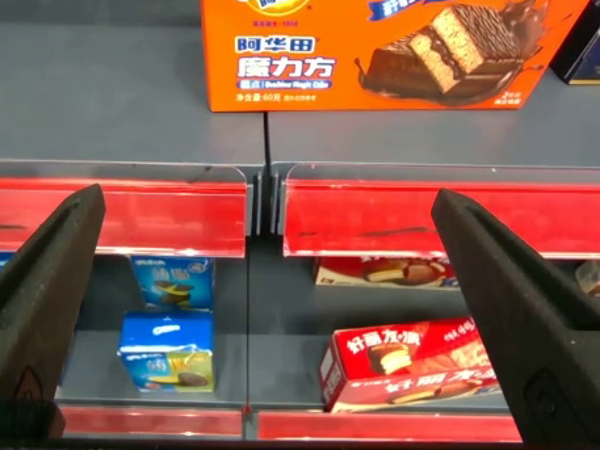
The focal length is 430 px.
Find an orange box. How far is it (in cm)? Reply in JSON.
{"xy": [374, 43], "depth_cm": 20.7}
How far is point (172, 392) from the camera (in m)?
0.527
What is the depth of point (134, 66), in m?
0.265
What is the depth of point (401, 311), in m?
0.596
